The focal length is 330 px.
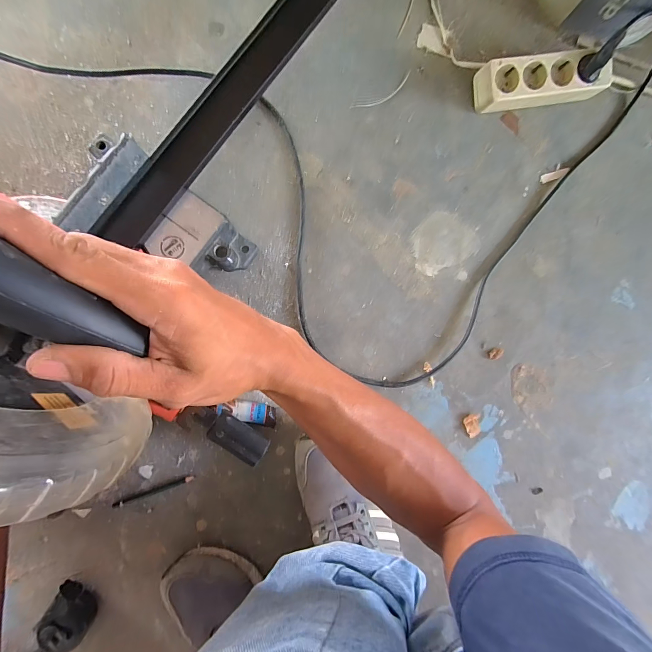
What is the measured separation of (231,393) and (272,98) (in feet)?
1.497

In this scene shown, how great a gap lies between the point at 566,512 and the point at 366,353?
0.404 metres

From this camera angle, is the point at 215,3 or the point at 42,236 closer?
the point at 42,236

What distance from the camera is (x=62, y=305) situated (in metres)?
0.147

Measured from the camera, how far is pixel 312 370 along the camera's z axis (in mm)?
241

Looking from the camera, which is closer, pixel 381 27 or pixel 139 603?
pixel 139 603

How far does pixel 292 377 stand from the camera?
0.745 feet

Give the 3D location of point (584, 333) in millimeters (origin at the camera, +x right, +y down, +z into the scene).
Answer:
(414, 12, 529)

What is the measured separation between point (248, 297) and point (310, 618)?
0.363m

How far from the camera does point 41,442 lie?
186mm

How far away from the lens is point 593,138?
53.3cm

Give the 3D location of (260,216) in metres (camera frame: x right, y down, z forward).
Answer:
(-0.094, -0.158, 0.475)

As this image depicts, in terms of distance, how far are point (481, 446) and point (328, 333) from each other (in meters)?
0.292

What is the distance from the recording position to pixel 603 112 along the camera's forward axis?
53.8 cm

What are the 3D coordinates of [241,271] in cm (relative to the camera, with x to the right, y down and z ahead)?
(-12.0, -7.8, 47.1)

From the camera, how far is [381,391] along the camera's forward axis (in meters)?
0.487

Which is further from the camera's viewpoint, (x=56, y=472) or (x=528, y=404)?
(x=528, y=404)

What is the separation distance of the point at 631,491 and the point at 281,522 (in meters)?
0.557

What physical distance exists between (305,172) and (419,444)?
401 millimetres

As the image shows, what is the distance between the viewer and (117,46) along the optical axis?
45.6 cm

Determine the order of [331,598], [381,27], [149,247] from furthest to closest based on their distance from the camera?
[381,27]
[149,247]
[331,598]

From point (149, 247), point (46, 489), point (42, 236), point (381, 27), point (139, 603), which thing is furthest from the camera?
point (381, 27)

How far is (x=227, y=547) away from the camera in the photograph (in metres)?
0.457
